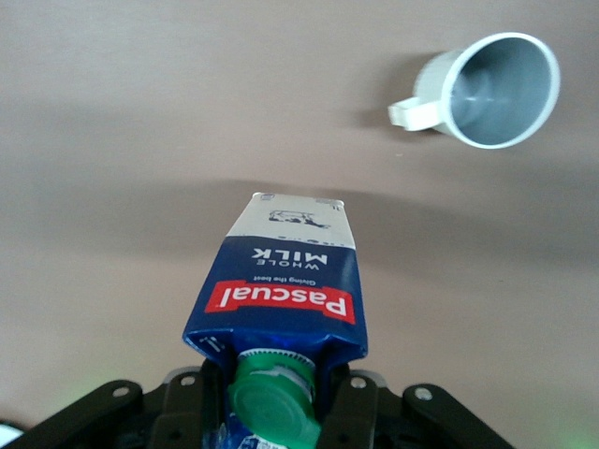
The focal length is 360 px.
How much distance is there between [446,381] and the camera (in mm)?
489

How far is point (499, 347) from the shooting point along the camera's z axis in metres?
0.466

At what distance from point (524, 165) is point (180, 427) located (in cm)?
41.3

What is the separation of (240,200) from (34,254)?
10.35 inches

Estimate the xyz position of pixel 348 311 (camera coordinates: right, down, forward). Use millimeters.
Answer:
(17, 30, 131)

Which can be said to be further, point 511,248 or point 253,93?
point 511,248

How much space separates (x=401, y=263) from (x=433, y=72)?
0.691 feet

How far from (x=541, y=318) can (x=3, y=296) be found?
677mm

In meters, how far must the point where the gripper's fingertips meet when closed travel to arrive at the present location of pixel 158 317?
0.348

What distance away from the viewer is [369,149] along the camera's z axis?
0.379 m

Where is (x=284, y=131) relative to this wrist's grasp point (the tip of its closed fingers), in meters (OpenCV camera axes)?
(-0.008, -0.163, 0.210)

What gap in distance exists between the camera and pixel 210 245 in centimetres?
42.3

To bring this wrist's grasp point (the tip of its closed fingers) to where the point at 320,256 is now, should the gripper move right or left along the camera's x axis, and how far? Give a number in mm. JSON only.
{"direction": "right", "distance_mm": 18}

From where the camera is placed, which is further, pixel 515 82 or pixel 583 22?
pixel 583 22

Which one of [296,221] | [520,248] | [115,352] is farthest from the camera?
[115,352]

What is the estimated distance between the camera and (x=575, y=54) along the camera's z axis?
0.343m

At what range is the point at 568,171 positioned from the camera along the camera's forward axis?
1.257 ft

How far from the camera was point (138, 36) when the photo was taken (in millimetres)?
345

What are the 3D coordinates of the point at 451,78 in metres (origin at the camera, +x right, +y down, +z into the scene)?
(0.111, -0.112, 0.267)

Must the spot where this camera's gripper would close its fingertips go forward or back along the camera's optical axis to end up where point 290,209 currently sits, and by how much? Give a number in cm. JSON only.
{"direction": "forward", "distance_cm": 5.1}

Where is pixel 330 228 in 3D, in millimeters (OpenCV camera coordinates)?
(15, 0, 192)

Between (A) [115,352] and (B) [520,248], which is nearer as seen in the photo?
(B) [520,248]

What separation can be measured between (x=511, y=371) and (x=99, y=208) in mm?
558

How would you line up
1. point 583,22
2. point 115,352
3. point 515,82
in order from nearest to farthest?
1. point 515,82
2. point 583,22
3. point 115,352

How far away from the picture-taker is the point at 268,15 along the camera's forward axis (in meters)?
0.337

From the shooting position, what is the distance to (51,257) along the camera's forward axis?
43.3 cm

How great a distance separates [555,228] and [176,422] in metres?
0.451
